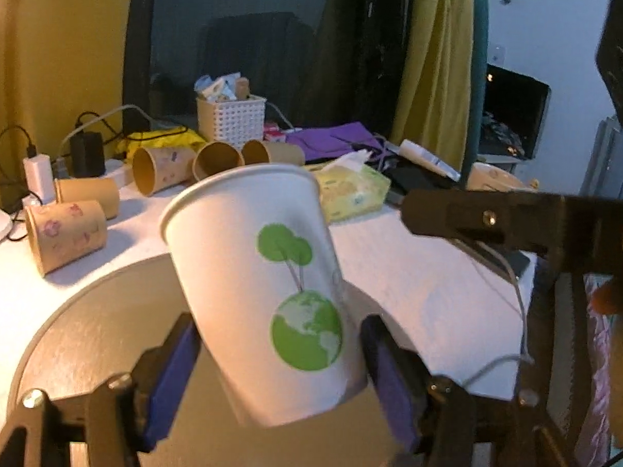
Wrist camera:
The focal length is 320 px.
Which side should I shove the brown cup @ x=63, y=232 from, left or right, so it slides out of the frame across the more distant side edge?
left

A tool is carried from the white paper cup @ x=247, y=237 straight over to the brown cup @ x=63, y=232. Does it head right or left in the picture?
left

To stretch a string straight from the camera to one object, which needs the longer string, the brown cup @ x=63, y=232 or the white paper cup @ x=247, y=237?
the brown cup

